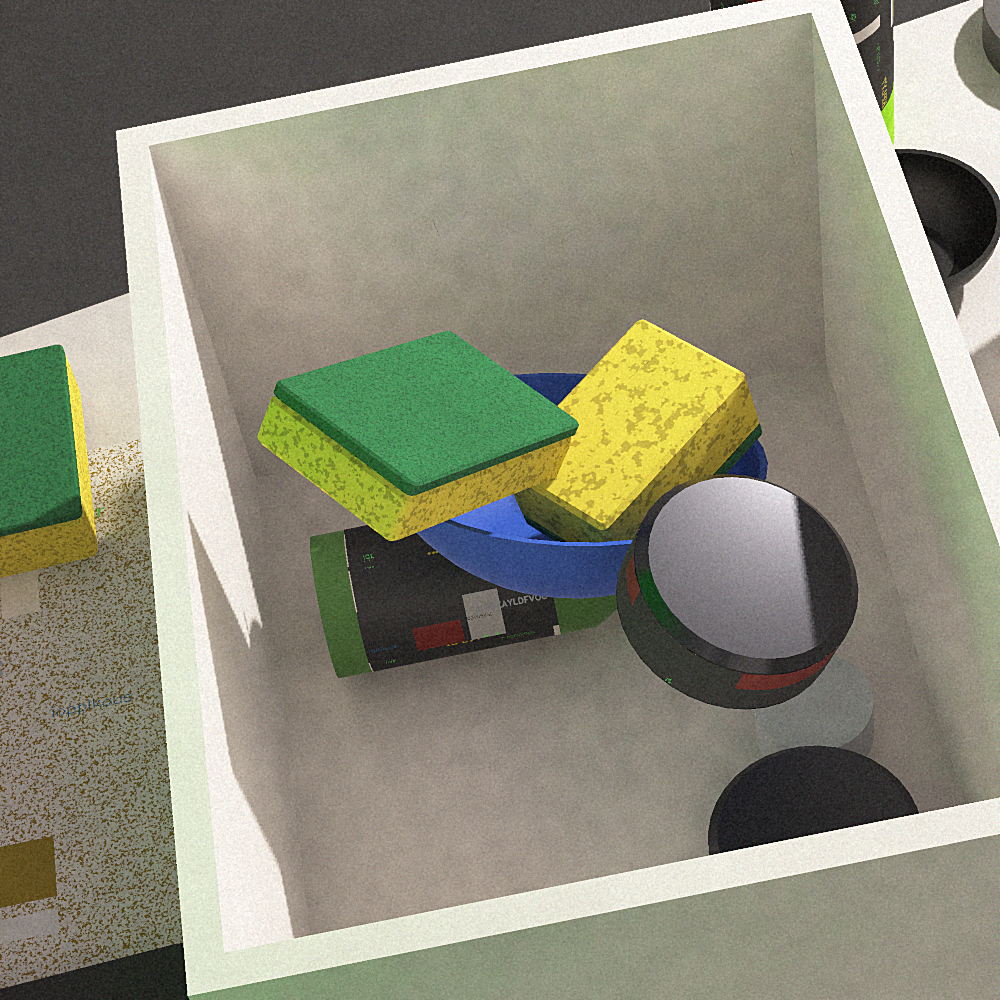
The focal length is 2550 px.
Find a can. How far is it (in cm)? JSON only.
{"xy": [736, 591], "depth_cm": 92.0}
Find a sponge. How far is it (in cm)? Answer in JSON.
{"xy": [416, 433], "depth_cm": 92.4}
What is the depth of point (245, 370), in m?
1.148
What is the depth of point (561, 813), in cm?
107.0
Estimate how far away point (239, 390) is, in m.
1.157
